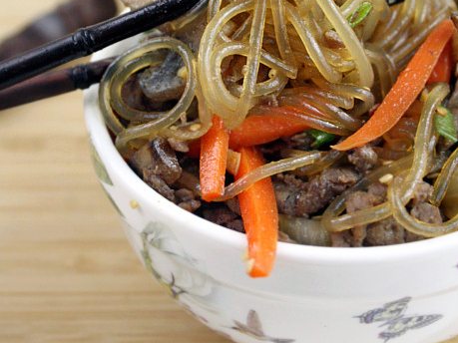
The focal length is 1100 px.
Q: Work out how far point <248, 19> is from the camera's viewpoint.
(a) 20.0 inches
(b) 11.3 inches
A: (b)
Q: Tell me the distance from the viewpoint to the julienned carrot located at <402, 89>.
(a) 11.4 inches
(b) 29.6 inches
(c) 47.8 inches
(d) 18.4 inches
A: (a)
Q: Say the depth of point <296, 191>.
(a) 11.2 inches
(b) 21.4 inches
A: (a)
